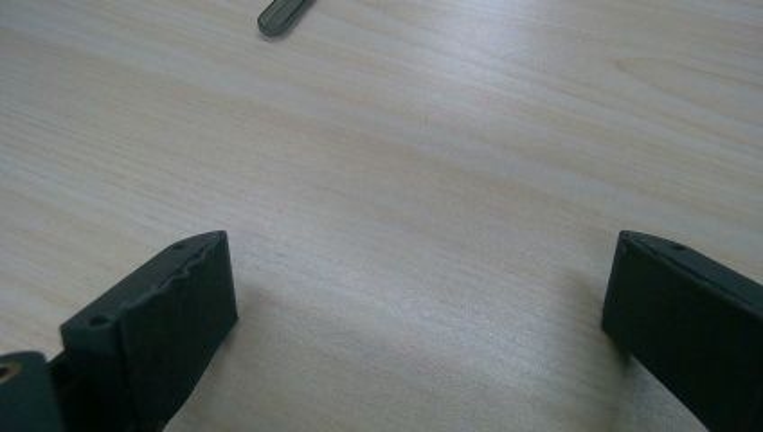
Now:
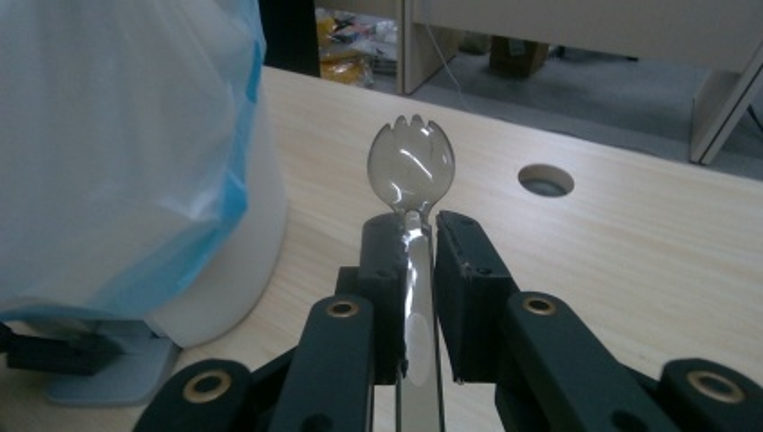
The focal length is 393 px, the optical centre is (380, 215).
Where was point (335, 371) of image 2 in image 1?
on the gripper
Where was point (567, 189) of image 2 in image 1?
out of view
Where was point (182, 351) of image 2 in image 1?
out of view
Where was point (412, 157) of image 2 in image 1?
out of view
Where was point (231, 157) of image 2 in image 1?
out of view
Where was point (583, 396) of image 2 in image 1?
on the gripper
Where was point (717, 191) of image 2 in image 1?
out of view
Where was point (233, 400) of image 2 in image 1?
on the gripper
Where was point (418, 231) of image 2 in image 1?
moved
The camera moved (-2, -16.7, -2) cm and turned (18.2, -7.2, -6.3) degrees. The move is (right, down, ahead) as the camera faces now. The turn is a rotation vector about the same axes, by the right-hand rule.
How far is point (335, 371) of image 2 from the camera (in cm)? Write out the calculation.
In image 1: it moves with the camera, so can't triangulate
Depth: about 5.5 cm
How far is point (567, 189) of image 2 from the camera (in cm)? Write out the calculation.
In image 1: out of view, so can't triangulate
Depth: about 35.6 cm
